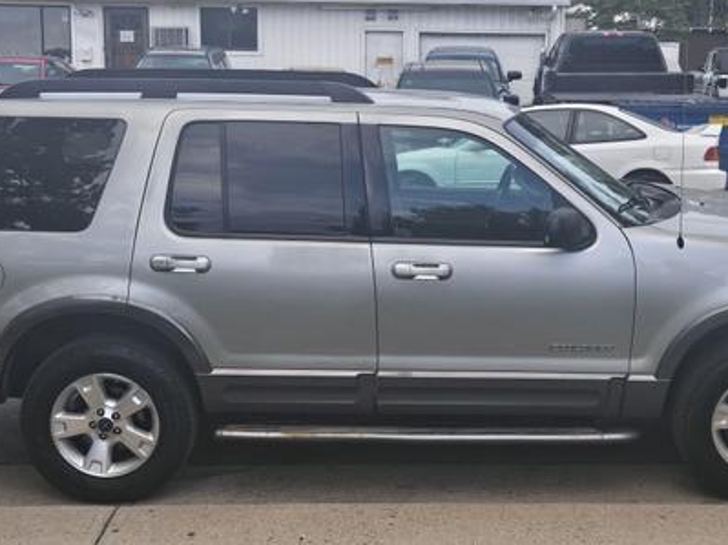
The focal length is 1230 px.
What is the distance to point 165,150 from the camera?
5289 mm

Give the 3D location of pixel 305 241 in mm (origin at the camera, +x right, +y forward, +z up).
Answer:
(-246, 5210, 131)

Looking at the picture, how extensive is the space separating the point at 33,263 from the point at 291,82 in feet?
4.57

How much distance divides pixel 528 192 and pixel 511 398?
877 mm

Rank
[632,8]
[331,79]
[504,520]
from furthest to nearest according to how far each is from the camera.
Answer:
[632,8] > [331,79] > [504,520]

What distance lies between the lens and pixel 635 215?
5.36 meters

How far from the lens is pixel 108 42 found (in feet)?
106

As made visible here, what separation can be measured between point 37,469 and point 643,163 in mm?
9500

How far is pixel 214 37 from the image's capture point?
106 feet

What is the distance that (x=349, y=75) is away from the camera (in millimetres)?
6751

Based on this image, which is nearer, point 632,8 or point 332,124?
point 332,124

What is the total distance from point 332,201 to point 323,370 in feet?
2.37

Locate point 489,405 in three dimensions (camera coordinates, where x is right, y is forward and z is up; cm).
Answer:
(53, 520, -56)

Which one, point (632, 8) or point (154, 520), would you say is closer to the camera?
point (154, 520)

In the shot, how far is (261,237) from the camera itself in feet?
17.1

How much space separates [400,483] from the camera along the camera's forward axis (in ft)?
18.4

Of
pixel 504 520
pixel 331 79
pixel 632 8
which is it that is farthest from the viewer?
pixel 632 8

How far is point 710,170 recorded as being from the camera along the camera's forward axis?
44.3 ft

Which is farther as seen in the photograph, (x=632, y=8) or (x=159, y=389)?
(x=632, y=8)

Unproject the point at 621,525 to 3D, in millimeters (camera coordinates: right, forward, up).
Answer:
(1024, 4873, -1010)

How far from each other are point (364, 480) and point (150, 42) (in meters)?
28.0

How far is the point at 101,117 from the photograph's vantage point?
536cm

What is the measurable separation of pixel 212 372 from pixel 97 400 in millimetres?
494
